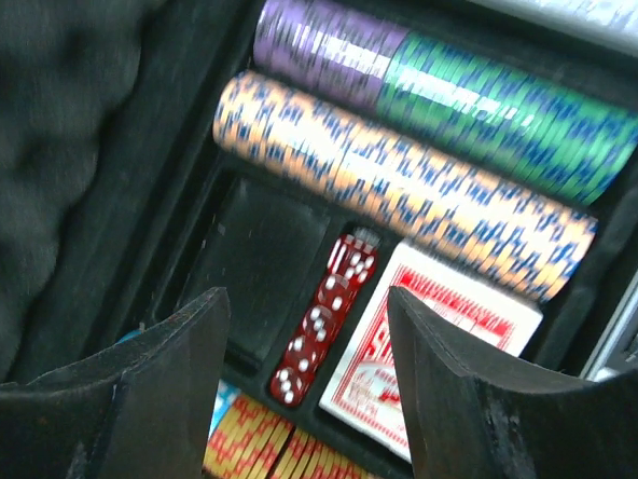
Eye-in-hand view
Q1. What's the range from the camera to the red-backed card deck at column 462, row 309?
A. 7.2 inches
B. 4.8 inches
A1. A.

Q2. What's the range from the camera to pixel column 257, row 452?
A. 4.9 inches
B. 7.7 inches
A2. B.

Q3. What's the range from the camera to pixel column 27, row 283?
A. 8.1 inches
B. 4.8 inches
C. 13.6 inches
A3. A.

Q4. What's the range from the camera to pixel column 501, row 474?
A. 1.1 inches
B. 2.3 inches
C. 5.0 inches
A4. B.

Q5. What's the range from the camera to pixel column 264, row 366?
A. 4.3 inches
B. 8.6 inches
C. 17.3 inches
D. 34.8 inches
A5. B.

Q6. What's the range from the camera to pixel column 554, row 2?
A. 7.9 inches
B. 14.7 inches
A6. A.

